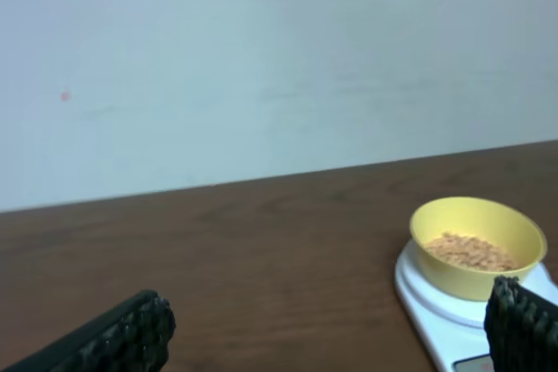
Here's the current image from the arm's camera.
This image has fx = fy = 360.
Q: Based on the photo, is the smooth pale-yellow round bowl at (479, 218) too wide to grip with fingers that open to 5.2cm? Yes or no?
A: yes
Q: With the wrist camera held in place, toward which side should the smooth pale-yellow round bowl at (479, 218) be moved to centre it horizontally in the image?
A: left
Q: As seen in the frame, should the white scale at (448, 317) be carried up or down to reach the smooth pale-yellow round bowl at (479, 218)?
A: up
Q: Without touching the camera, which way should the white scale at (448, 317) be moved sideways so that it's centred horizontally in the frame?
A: left
